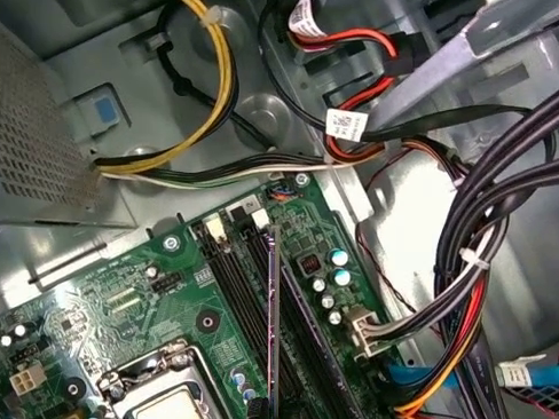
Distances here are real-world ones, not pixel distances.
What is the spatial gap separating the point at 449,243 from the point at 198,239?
0.114 m

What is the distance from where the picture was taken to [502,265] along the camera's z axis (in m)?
0.261

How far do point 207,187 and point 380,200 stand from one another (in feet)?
0.313

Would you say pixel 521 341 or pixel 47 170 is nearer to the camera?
pixel 47 170

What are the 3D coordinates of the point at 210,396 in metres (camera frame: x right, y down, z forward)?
(-0.034, 0.092, 0.216)

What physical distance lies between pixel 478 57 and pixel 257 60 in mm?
158

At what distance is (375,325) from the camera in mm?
205

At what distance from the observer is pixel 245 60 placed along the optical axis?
0.244 meters

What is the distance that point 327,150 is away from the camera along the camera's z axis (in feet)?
0.686

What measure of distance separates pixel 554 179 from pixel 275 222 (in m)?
0.119

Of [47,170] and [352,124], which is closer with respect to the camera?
[47,170]

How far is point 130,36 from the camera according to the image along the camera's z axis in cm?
23.7

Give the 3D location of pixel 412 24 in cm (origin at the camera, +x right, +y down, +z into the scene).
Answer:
(6.9, -9.6, 24.7)

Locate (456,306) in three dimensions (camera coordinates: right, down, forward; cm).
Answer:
(7.1, 3.9, 18.4)

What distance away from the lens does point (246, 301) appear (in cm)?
22.1

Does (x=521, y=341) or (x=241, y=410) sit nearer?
(x=241, y=410)

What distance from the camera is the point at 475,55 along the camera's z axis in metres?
0.102

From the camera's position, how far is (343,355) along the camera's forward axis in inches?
9.04

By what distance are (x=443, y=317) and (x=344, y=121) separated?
90mm

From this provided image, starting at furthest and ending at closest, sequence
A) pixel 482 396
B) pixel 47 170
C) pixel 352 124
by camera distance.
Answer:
pixel 482 396
pixel 352 124
pixel 47 170

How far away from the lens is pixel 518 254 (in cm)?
26.2

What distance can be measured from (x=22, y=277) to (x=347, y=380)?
16.5cm

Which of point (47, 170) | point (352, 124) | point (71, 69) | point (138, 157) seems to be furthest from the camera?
point (71, 69)
